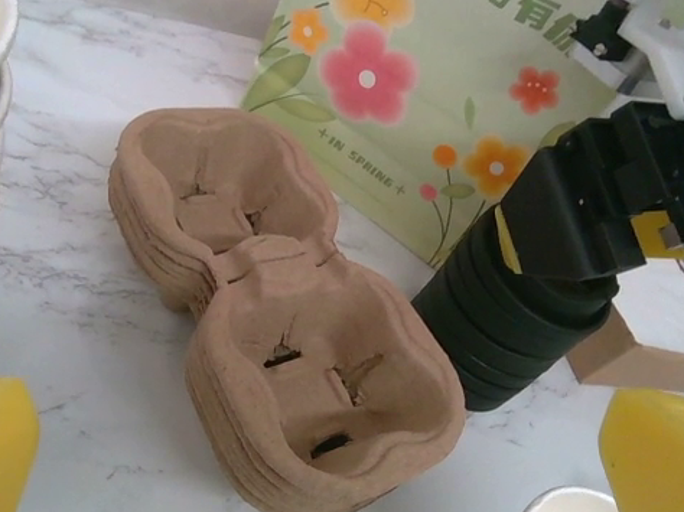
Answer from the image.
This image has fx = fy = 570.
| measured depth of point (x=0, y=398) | 8 centimetres |
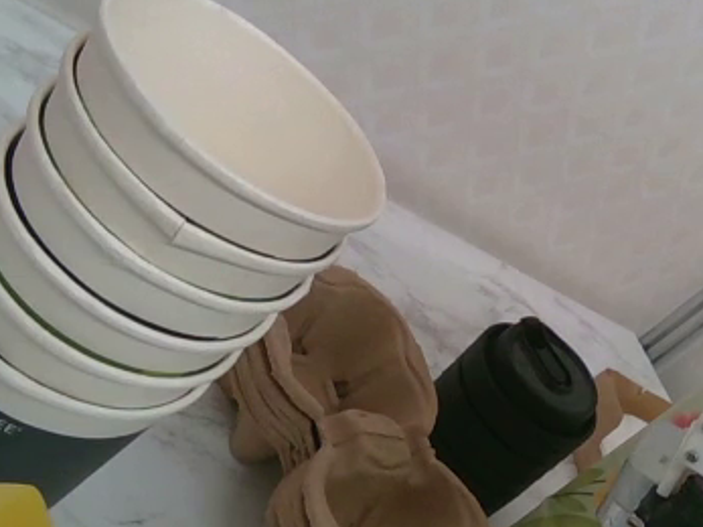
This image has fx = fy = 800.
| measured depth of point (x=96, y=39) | 19 centimetres |
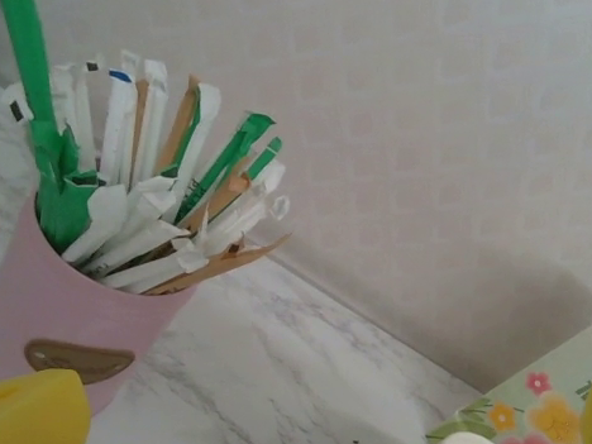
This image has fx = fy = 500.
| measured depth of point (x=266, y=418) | 44 centimetres |
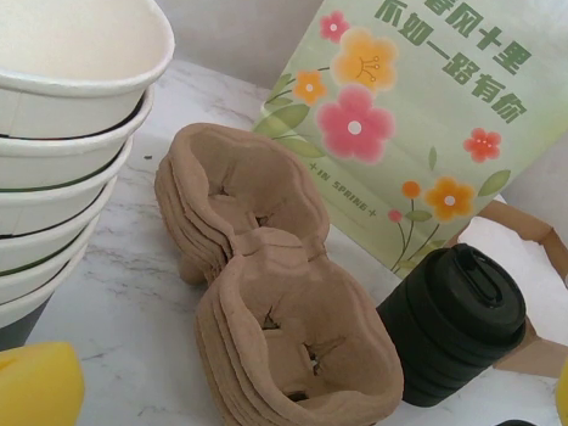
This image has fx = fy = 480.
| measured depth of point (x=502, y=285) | 34 centimetres |
